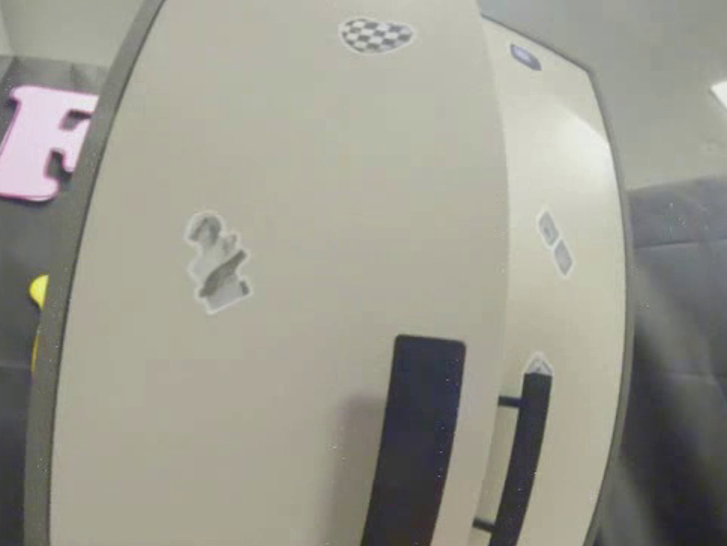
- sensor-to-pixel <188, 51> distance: 321 mm
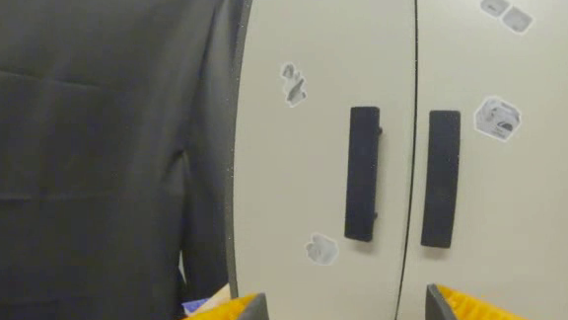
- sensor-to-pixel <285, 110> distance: 418 mm
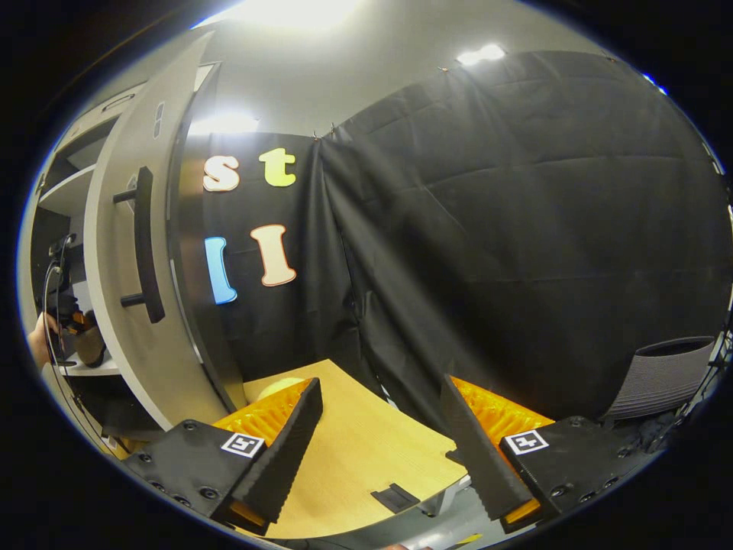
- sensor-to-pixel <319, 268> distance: 1185 mm
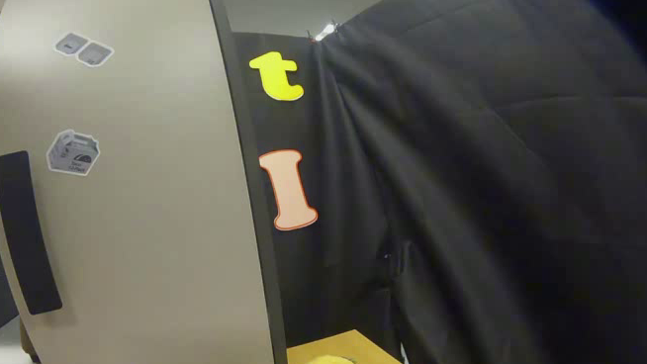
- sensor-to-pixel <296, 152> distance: 1157 mm
